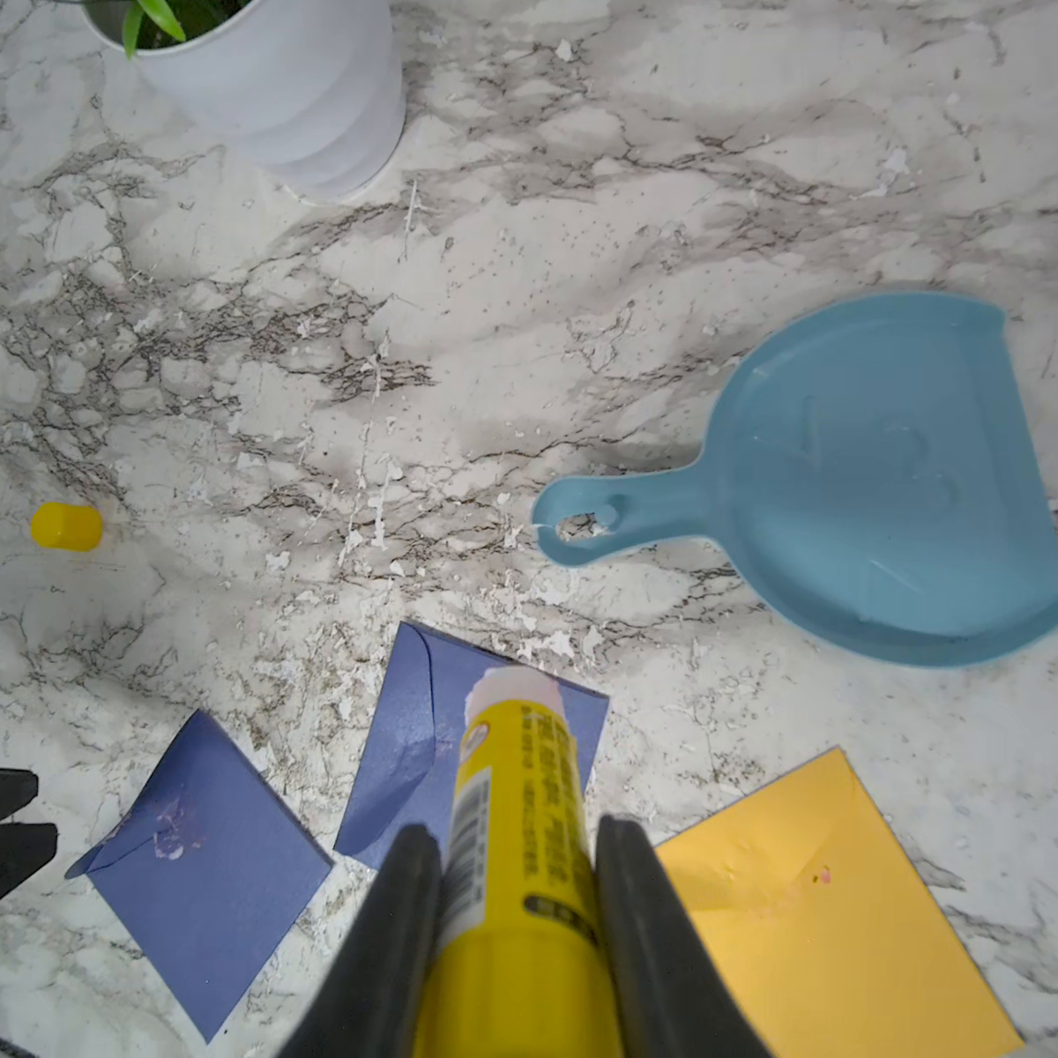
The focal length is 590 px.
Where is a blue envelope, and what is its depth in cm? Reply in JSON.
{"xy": [208, 868], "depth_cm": 31.6}
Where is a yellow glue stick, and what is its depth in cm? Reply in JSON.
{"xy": [519, 997], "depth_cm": 5.8}
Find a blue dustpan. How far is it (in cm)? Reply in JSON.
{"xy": [860, 482], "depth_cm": 25.9}
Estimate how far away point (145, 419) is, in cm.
37.3
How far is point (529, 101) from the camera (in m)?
0.332
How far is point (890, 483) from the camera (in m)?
0.256
